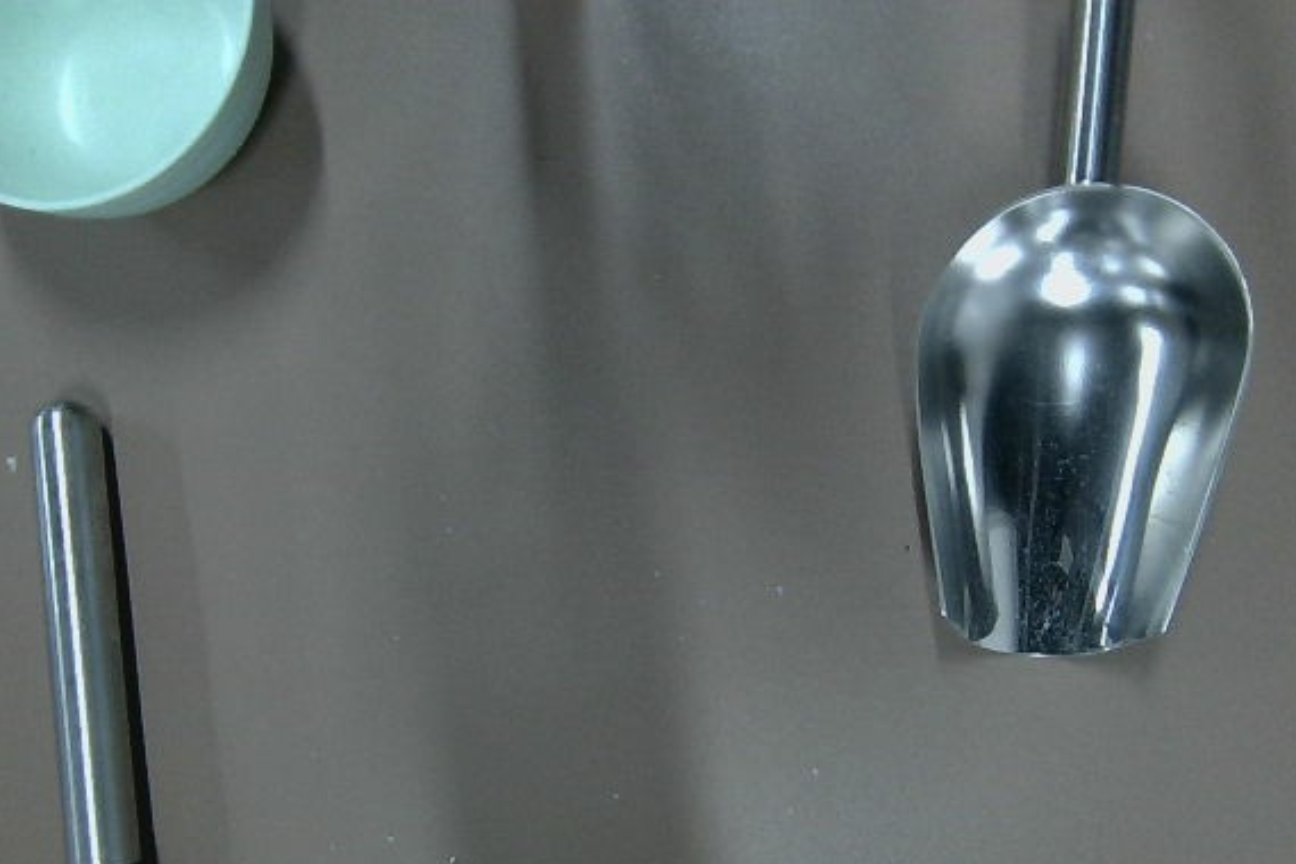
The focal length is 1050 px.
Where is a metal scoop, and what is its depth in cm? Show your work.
Position in the image: (1074, 435)
Endpoints: (925, 316), (1249, 341)
Size in pixels = sqrt((1249 - 925)^2 + (341 - 316)^2) = 325 px
True size: about 9.3 cm
Depth = focal length * true size / size in pixels = 1050 * 9.3 / 325 = 30.0 cm
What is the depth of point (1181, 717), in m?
0.343
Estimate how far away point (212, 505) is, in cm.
39.5
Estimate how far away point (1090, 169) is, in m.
0.309
